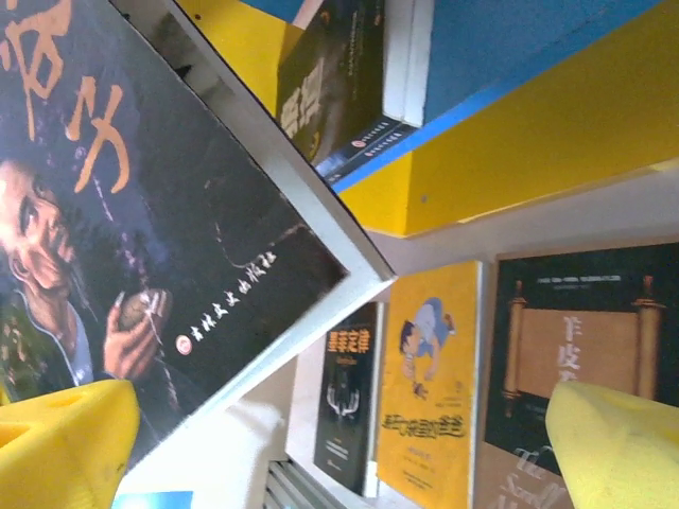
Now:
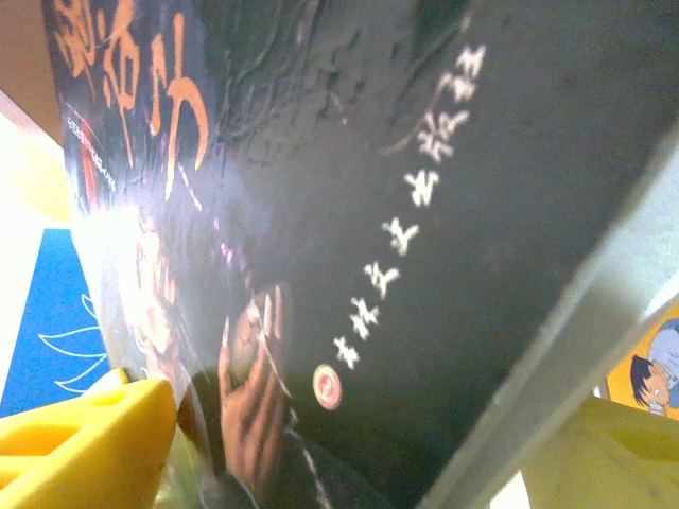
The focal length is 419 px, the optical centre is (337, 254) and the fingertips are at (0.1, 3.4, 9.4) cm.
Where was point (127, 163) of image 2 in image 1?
[26, 134]
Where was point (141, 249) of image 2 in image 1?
[32, 206]
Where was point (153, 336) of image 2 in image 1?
[36, 273]
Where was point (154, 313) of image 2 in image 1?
[40, 258]
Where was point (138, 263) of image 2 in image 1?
[24, 212]
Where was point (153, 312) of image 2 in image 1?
[39, 256]
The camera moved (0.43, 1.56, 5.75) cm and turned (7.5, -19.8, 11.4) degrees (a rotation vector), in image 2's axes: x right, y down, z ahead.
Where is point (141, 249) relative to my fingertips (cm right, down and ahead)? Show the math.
Match in image 1: (32, 206)
Lens distortion: small
Corrected for the turn = (32, 206) rotated by (-7.5, 19.8, -11.4) degrees = (216, 303)
Disparity in x = 216 - 141 = 75 px
Pixels from centre = 216 - 337 = -121 px
Depth = (focal length · move right - pixels from centre · move ahead) / disparity = (419 · 0.43 - (-121) · 5.75) / 75 = (180.17 - (-695.75)) / 75 = 875.92 / 75 = 11.7 cm
Right of the camera = (x - centre x) · depth / focal length = (141 - 337) · 11.7 / 419 = -5.5 cm
Down from the camera = (y - centre y) · depth / focal length = (249 - 254) · 11.7 / 419 = -0.1 cm
From the fingertips = (right, down, depth) - fingertips = (-5.5, -0.1, 11.7) - (0.1, 3.4, 9.4) = (-5.6, -3.5, 2.3) cm
Would the fingertips close on that exact spot? no
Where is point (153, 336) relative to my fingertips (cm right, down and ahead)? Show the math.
Match in image 1: (36, 273)
Lens distortion: small
Corrected for the turn = (36, 273) rotated by (-7.5, 19.8, -11.4) degrees = (226, 360)
Disparity in x = 226 - 153 = 73 px
Pixels from centre = 226 - 337 = -111 px
Depth = (focal length · move right - pixels from centre · move ahead) / disparity = (419 · 0.43 - (-111) · 5.75) / 73 = (180.17 - (-638.25)) / 73 = 818.42 / 73 = 11.2 cm
Right of the camera = (x - centre x) · depth / focal length = (153 - 337) · 11.2 / 419 = -4.9 cm
Down from the camera = (y - centre y) · depth / focal length = (336 - 254) · 11.2 / 419 = 2.2 cm
From the fingertips = (right, down, depth) - fingertips = (-4.9, 2.2, 11.2) - (0.1, 3.4, 9.4) = (-5.0, -1.2, 1.8) cm
Would the fingertips close on that exact spot? no
